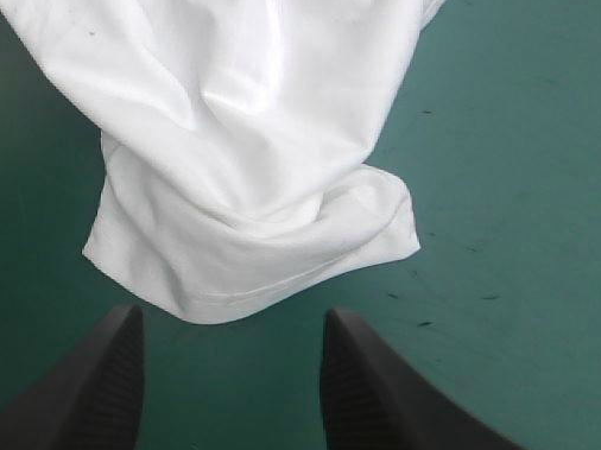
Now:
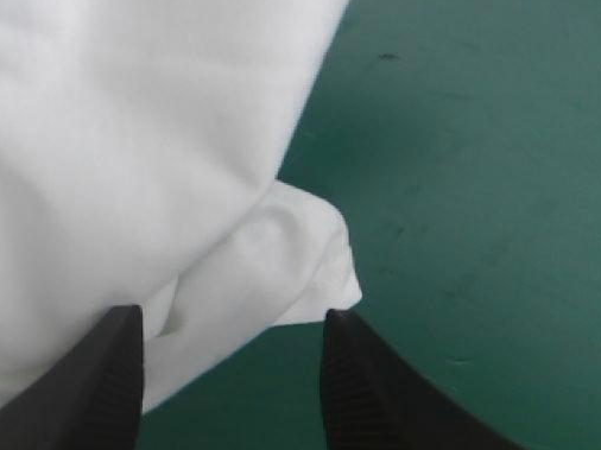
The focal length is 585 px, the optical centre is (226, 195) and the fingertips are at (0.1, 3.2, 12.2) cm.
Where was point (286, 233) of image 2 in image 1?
[378, 192]
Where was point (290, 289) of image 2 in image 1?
[380, 219]
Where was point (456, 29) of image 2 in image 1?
[460, 99]
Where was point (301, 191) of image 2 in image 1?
[383, 171]
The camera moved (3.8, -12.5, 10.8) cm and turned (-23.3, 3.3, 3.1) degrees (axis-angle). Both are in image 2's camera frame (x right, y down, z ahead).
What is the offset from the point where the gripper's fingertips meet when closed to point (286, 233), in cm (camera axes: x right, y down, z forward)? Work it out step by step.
In image 1: (378, 192)
Lens distortion: small
Without the rotation = (378, 192) rotated by (23.3, -3.3, -3.1) degrees = (347, -67)
Parallax in y = -67 - 233 = -300 px
Pixels from centre = -67 - 195 = -262 px
Depth = (focal length · move down - pixels from centre · move ahead) / parallax = (585 · (-12.5) - (-262) · 10.8) / (-300) = (-7312.5 - (-2829.6)) / (-300) = -4482.9 / (-300) = 14.9 cm
Right of the camera = (x - centre x) · depth / focal length = (286 - 226) · 14.9 / 585 = 1.5 cm
Down from the camera = (y - centre y) · depth / focal length = (233 - 195) · 14.9 / 585 = 1.0 cm
Offset = (right, down, depth) - fingertips = (1.5, 1.0, 14.9) - (0.1, 3.2, 12.2) = (1.4, -2.2, 2.7) cm
Between the fingers? no
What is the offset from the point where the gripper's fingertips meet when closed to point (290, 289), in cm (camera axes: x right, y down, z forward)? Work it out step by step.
In image 1: (380, 219)
Lens distortion: small
Without the rotation = (380, 219) rotated by (23.3, -3.3, -3.1) degrees = (348, -36)
Parallax in y = -36 - 289 = -325 px
Pixels from centre = -36 - 195 = -231 px
Depth = (focal length · move down - pixels from centre · move ahead) / parallax = (585 · (-12.5) - (-231) · 10.8) / (-325) = (-7312.5 - (-2494.8)) / (-325) = -4817.7 / (-325) = 14.8 cm
Right of the camera = (x - centre x) · depth / focal length = (290 - 226) · 14.8 / 585 = 1.6 cm
Down from the camera = (y - centre y) · depth / focal length = (289 - 195) · 14.8 / 585 = 2.4 cm
Offset = (right, down, depth) - fingertips = (1.6, 2.4, 14.8) - (0.1, 3.2, 12.2) = (1.5, -0.8, 2.6) cm
Between the fingers? no
